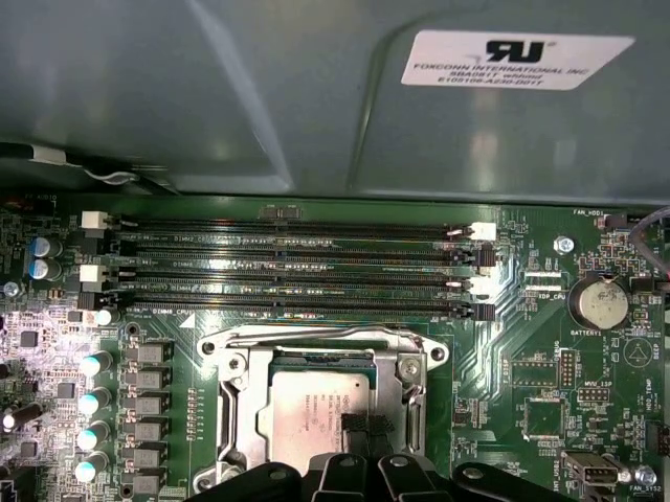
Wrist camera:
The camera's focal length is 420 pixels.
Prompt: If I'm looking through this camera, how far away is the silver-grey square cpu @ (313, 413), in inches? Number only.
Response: 6.4

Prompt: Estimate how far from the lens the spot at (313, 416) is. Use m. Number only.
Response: 0.162

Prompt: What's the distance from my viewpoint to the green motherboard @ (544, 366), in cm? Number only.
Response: 17.1

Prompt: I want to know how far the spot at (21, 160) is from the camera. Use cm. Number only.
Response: 13.2

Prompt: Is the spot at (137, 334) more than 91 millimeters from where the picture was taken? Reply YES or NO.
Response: YES

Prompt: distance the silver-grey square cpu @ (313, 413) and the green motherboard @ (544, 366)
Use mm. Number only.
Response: 97

